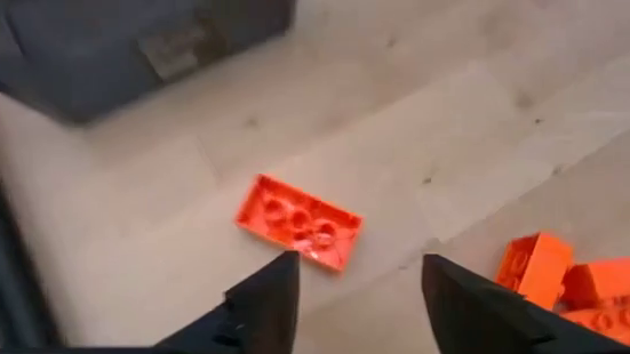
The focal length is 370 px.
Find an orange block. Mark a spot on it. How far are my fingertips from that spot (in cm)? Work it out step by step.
Where the fingertips would meet: at (358, 274), depth ≈ 11.0 cm
Orange block: at (539, 256), depth ≈ 19.5 cm
Forward = object depth − fingertip depth = 19.5 − 11.0 = 8.5 cm
Right of the fingertips ≈ 10.4 cm
Down from the fingertips ≈ 0.6 cm
Total distance = √(forward² + right² + down²) = √(8.5² + 10.4² + 0.6²) = 13.4 cm
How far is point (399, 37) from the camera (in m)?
0.261
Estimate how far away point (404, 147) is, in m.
0.241
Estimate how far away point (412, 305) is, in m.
0.218
